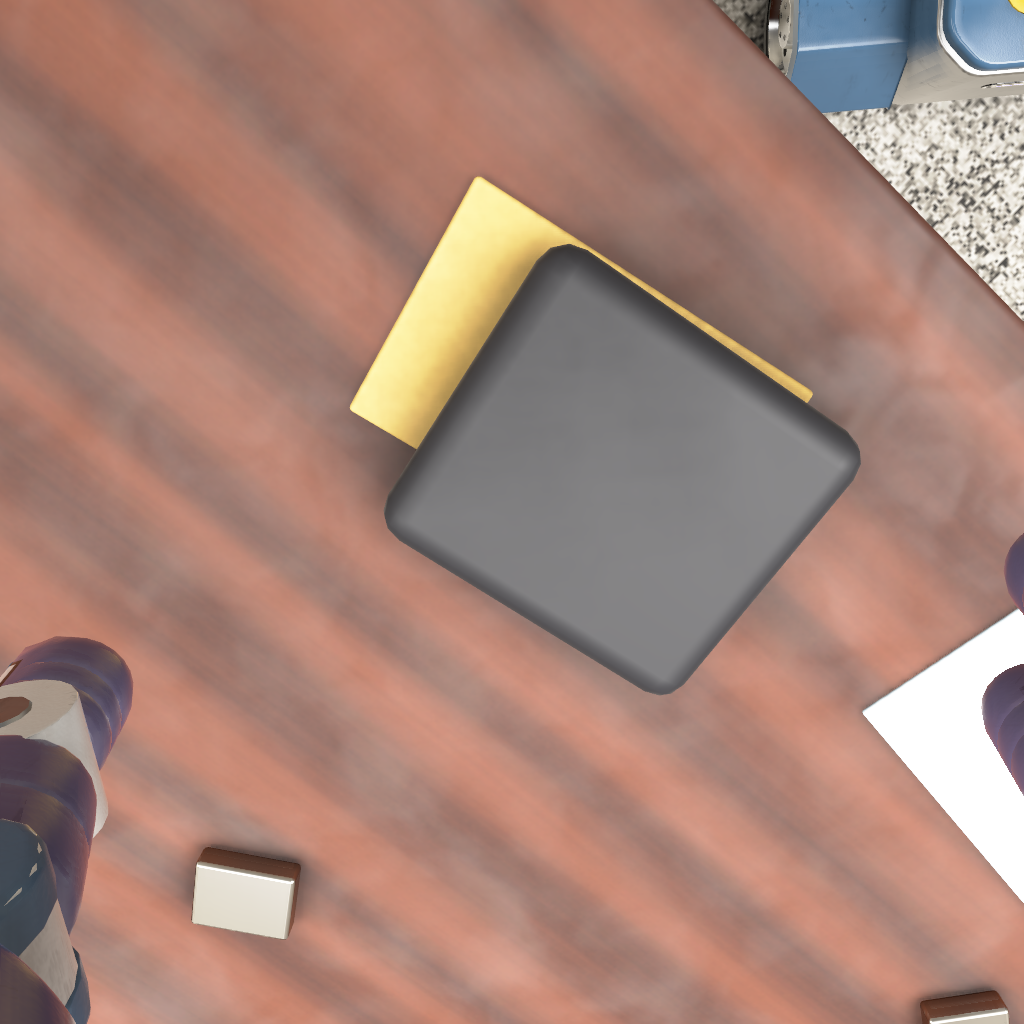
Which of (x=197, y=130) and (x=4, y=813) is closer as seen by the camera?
(x=4, y=813)

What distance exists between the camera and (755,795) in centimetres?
29.8

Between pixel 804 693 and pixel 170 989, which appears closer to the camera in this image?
pixel 804 693

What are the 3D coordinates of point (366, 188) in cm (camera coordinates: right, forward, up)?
(-4.2, 23.9, 9.4)

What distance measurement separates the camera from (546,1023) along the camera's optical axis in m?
0.336

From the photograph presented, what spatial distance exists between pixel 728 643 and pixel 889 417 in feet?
0.293

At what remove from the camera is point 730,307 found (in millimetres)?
246

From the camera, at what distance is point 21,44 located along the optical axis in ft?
0.759

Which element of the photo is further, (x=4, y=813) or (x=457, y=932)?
(x=457, y=932)

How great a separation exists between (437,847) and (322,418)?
0.168 meters

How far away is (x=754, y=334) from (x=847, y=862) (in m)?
0.200

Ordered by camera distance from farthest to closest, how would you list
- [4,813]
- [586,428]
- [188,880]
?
[188,880] → [586,428] → [4,813]

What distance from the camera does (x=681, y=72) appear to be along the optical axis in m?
0.227

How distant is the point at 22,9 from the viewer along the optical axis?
0.229m

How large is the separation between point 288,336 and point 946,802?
277 mm

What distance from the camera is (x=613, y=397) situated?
0.736 ft

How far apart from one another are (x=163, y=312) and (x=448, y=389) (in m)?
0.091

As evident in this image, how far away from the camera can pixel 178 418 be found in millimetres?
263

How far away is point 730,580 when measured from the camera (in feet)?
0.786

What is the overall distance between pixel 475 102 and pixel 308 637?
0.179 m

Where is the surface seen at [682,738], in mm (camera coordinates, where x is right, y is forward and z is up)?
(61, 292, -81)

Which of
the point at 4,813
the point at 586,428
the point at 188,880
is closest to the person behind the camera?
the point at 4,813

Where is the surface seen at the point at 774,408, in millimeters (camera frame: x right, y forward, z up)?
(72, 225, 28)
